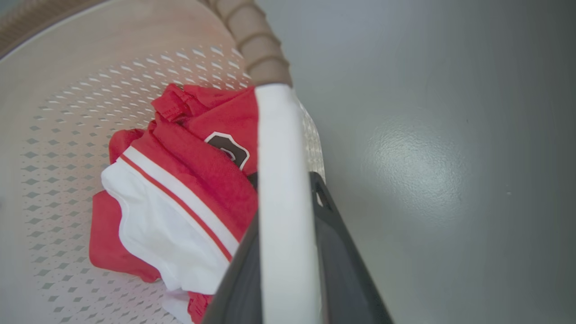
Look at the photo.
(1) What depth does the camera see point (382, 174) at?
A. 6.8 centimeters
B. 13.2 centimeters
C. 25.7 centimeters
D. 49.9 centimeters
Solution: C. 25.7 centimeters
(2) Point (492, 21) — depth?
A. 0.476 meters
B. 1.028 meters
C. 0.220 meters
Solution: C. 0.220 meters
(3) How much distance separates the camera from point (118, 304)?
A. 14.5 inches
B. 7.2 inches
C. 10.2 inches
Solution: B. 7.2 inches
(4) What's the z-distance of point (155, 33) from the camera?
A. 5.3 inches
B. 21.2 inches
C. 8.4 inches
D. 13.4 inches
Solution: A. 5.3 inches
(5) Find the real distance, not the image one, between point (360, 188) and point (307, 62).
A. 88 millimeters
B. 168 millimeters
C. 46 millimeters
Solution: B. 168 millimeters
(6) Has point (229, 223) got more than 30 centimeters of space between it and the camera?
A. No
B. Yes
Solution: A. No
